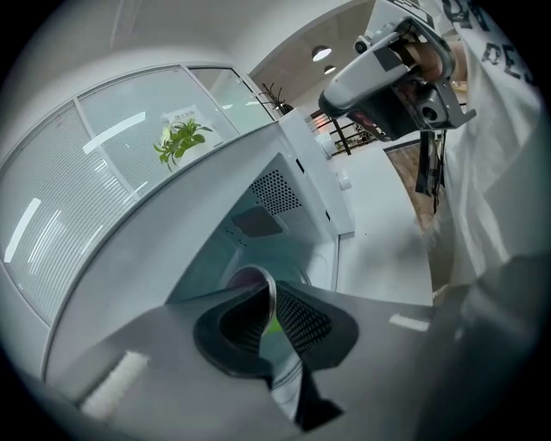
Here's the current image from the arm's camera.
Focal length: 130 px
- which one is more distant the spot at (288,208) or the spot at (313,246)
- The spot at (313,246).
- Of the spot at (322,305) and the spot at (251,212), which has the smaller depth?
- The spot at (322,305).
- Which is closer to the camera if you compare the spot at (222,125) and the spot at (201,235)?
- The spot at (201,235).
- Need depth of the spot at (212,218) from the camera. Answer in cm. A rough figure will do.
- 7 centimeters.
